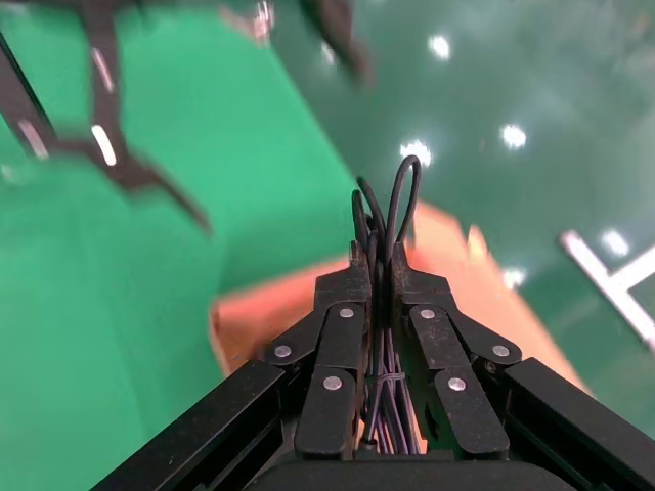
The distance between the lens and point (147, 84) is 0.511 m.
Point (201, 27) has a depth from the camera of 0.609 m.
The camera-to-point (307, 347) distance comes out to 0.103 m.
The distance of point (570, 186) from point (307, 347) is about 0.696 m.
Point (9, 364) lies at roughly 0.304 m from the camera.
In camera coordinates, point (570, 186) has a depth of 0.673 m.
